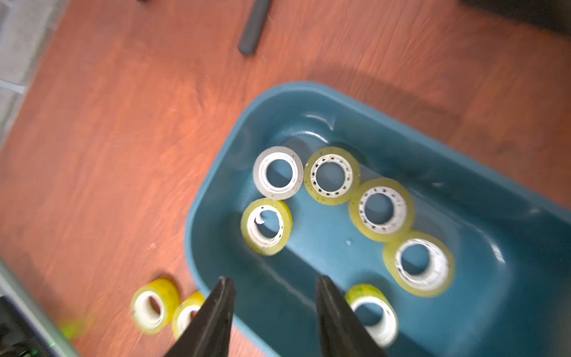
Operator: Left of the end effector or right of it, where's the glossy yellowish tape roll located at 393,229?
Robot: Right.
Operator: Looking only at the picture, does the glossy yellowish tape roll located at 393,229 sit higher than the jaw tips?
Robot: Yes.
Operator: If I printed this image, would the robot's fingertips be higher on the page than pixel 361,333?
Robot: Yes.
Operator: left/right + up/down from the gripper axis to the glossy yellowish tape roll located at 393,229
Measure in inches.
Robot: 3.6 inches to the right, 0.8 inches down.
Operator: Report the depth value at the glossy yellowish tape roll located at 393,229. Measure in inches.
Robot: 6.4 inches.
